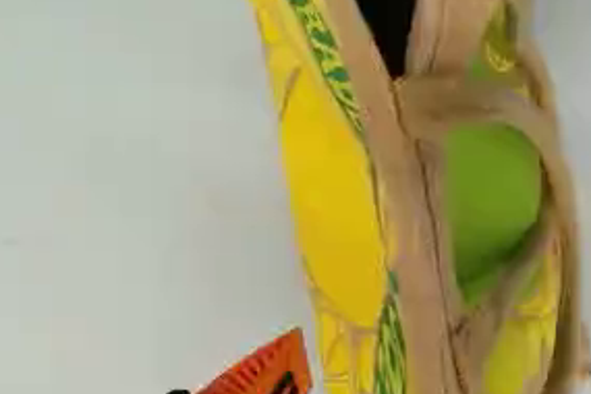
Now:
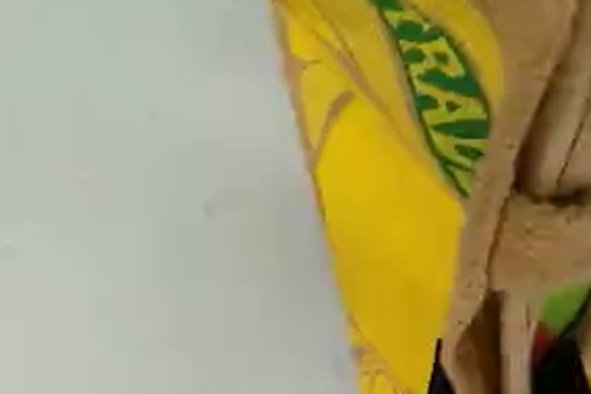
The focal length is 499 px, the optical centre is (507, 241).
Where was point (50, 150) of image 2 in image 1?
[71, 157]
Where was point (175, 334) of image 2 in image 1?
[185, 314]
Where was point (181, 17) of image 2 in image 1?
[179, 37]
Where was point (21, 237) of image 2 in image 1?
[48, 235]
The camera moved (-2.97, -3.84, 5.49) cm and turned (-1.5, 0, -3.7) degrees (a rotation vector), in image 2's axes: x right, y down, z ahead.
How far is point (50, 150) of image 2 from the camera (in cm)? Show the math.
Match in image 1: (71, 157)
Lens distortion: small
Corrected for the turn = (71, 157) rotated by (1.5, 0, 3.7) degrees = (75, 115)
Disparity in y = 115 − 150 = -35 px
Pixels from centre = 115 − 241 = -126 px
Depth = (focal length × move down − pixels from centre × move ahead) / disparity = (499 × (-3.84) − (-126) × 5.49) / (-35) = (-1916.16 − (-691.74)) / (-35) = -1224.42 / (-35) = 35.0 cm
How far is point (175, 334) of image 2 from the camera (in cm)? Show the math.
Match in image 1: (185, 314)
Lens distortion: small
Corrected for the turn = (185, 314) rotated by (1.5, 0, 3.7) degrees = (182, 280)
Disparity in y = 280 − 334 = -54 px
Pixels from centre = 280 − 241 = 39 px
Depth = (focal length × move down − pixels from centre × move ahead) / disparity = (499 × (-3.84) − 39 × 5.49) / (-54) = (-1916.16 − 214.11) / (-54) = -2130.27 / (-54) = 39.4 cm
